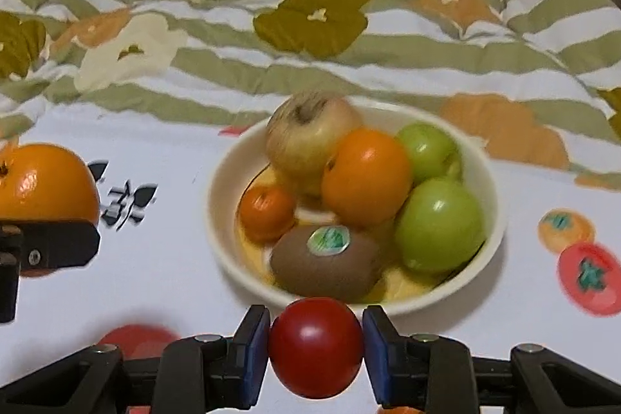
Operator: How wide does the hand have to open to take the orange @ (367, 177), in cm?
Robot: 4.8
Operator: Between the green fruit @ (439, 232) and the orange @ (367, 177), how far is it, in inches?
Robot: 2.0
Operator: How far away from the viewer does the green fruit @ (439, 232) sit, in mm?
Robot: 264
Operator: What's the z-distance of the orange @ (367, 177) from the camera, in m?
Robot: 0.265
